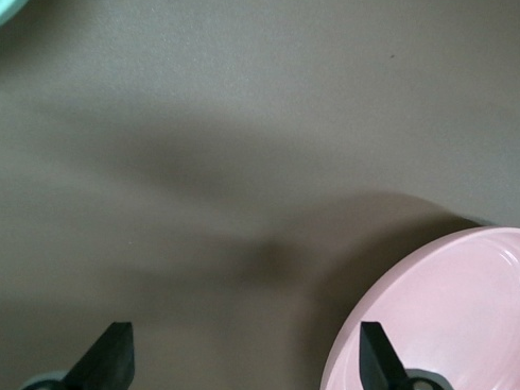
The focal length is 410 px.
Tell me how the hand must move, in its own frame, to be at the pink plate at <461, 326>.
5.7 inches to the right, 2.2 inches down, 4.9 inches forward
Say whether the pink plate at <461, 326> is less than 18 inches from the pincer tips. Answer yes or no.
yes
